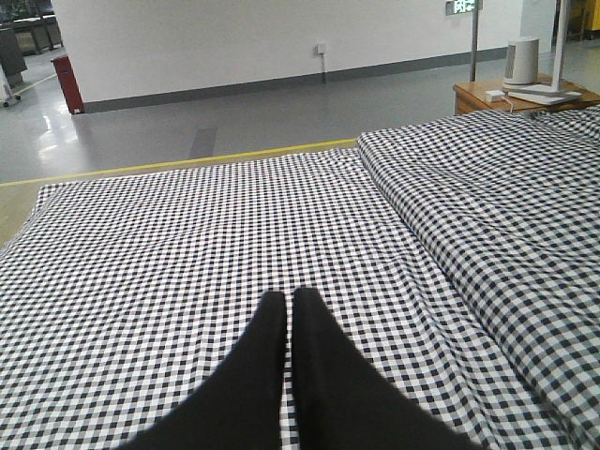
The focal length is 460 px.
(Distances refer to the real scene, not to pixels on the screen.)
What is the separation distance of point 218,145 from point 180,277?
2472 mm

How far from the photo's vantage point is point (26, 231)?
4.133 feet

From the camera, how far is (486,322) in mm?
705

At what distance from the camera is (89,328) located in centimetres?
84.2

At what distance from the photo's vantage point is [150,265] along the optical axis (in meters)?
1.011

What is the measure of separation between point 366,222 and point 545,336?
1.642 ft

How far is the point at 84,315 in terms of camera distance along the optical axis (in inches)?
34.66

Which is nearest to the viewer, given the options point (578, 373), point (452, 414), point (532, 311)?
point (578, 373)

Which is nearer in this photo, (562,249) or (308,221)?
(562,249)

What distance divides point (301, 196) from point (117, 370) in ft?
2.133

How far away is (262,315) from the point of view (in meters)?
0.099

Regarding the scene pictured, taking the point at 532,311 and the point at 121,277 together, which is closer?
the point at 532,311

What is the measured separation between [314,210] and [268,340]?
1065 millimetres

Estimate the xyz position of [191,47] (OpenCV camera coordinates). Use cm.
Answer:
(-93.1, -152.8, 448.1)

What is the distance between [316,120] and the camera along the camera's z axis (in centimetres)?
360.0

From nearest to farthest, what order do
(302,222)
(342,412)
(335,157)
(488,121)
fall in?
(342,412) < (302,222) < (488,121) < (335,157)

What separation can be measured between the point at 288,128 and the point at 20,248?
2.529 meters

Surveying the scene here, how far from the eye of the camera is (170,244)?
42.73 inches

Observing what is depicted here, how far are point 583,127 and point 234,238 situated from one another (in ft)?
3.363

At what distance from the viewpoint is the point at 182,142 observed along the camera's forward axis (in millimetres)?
3542

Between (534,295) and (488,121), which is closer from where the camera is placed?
(534,295)

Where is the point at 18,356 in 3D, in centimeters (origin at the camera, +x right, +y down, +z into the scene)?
(-45.9, 25.5, 79.8)

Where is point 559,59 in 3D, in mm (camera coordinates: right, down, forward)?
(974, -531, 1690)
